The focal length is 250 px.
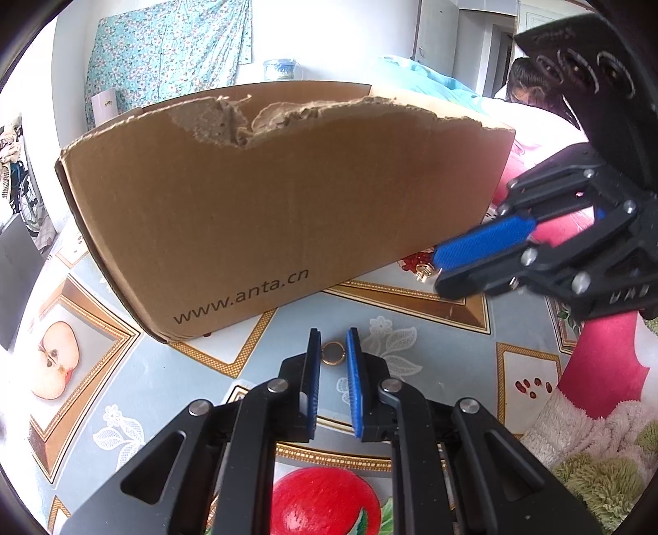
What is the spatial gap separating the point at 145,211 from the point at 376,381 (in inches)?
4.05

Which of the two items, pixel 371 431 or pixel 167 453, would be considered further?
pixel 371 431

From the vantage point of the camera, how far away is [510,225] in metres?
0.103

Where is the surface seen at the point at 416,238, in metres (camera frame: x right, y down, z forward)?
(0.065, -0.029, 0.178)

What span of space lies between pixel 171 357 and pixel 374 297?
130mm

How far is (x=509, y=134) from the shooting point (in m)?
0.151

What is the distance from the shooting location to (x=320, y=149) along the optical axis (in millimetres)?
91

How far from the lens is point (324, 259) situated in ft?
0.458

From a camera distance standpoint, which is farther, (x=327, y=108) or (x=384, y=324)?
(x=384, y=324)

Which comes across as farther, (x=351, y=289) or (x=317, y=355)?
(x=351, y=289)

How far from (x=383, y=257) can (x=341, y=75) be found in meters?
2.375

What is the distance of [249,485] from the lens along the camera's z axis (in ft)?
0.136

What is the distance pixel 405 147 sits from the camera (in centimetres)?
11.0

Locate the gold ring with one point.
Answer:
[332,353]

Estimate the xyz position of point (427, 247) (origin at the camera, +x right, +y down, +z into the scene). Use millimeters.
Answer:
(82, -25, 198)

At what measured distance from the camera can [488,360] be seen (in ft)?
0.421

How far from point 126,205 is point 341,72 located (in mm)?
2445

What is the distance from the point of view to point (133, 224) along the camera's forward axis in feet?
0.228

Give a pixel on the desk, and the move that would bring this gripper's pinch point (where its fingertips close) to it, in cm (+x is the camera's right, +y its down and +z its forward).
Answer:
[432, 342], offset (6.1, 0.4, 0.8)
